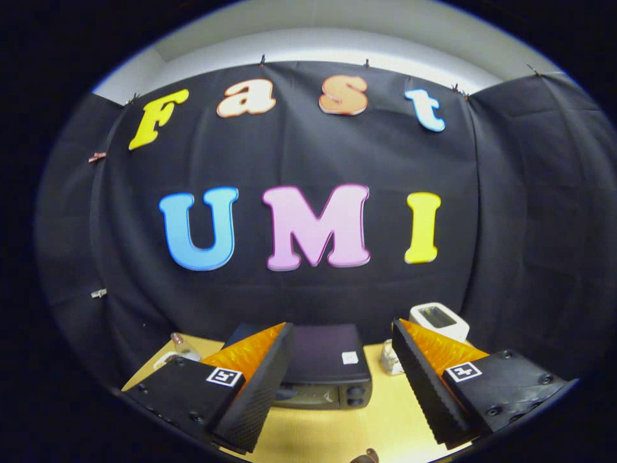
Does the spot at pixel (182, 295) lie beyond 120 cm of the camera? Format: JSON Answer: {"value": false}
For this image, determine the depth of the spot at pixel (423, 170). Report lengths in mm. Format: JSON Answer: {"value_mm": 715}
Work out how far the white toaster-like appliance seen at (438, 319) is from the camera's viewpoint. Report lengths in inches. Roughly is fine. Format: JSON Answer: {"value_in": 18}
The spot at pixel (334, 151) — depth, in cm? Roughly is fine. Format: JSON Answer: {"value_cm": 71}
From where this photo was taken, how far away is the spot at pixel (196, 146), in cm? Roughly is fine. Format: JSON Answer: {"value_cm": 70}
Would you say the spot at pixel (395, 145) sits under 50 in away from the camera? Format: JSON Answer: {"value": true}
